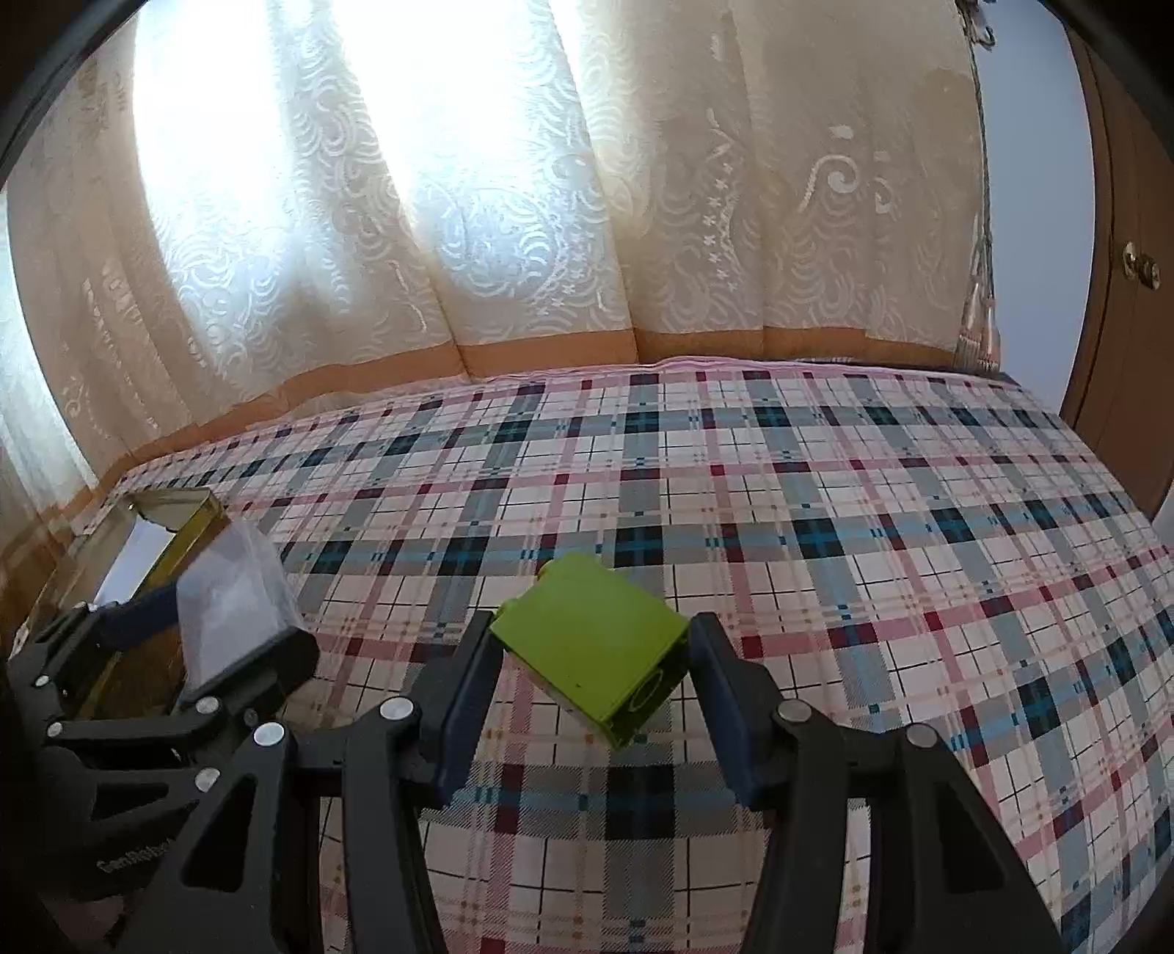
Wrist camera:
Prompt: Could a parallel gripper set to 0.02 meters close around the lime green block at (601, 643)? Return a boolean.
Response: False

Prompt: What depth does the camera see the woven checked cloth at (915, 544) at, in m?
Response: Approx. 0.175 meters.

